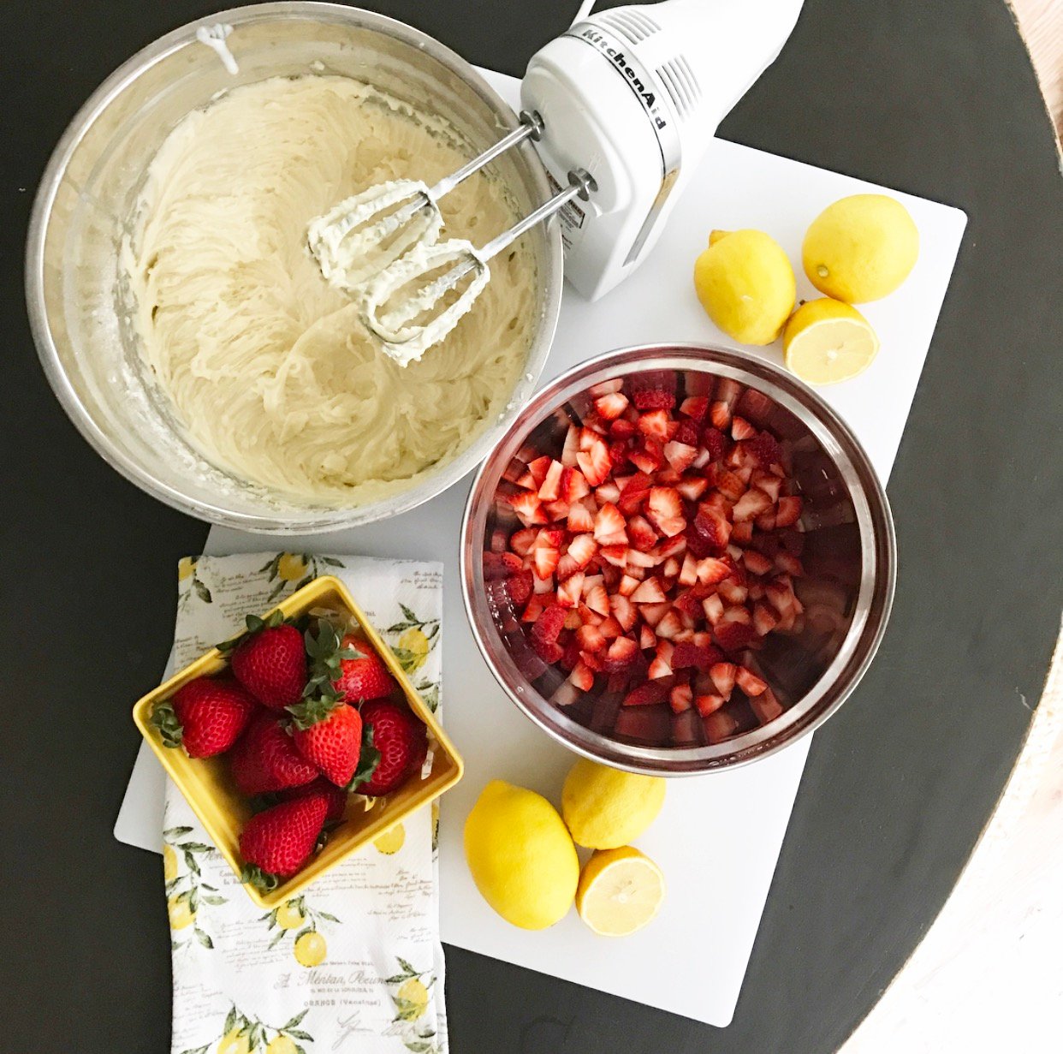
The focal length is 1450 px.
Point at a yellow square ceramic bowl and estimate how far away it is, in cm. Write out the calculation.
Position in the image: (228, 799)
Edge pixels: (175, 780), (442, 732)
Apparent size = sqrt((442 - 175)^2 + (780 - 732)^2) = 271 px
Physical size ≈ 14.4 cm
Depth = focal length * physical size / apparent size = 1450 * 14.4 / 271 = 77.0 cm
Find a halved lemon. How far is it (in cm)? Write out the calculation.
Position in the image: (828, 342)
Edge pixels: (782, 342), (877, 342)
Apparent size = 877 - 782 = 95 px
Physical size ≈ 5.1 cm
Depth = focal length * physical size / apparent size = 1450 * 5.1 / 95 = 77.8 cm
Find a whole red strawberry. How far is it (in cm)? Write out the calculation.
Position in the image: (204, 716)
Edge pixels: (158, 729), (255, 702)
Apparent size = sqrt((255 - 158)^2 + (729 - 702)^2) = 101 px
Physical size ≈ 5.2 cm
Depth = focal length * physical size / apparent size = 1450 * 5.2 / 101 = 74.7 cm
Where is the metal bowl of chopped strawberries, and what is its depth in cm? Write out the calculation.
Position in the image: (679, 558)
Edge pixels: (465, 527), (892, 593)
Apparent size = sqrt((892 - 465)^2 + (593 - 527)^2) = 432 px
Physical size ≈ 23.3 cm
Depth = focal length * physical size / apparent size = 1450 * 23.3 / 432 = 78.2 cm
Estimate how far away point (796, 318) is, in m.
0.787
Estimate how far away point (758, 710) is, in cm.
75.7
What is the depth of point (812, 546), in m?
0.777
